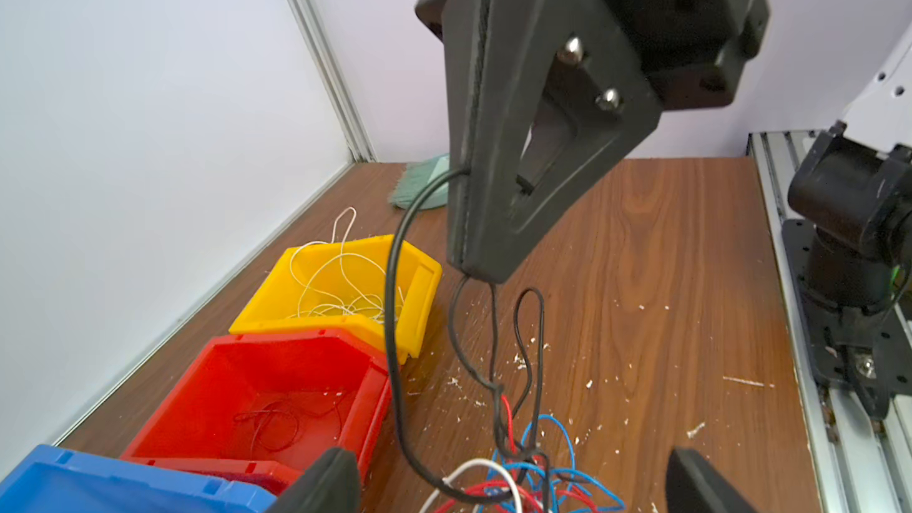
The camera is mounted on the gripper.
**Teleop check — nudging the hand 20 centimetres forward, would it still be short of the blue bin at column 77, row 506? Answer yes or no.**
no

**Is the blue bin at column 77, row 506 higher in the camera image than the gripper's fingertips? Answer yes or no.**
no

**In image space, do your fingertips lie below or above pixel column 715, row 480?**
above

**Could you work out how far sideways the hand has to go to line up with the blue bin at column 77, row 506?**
left 0.319 metres

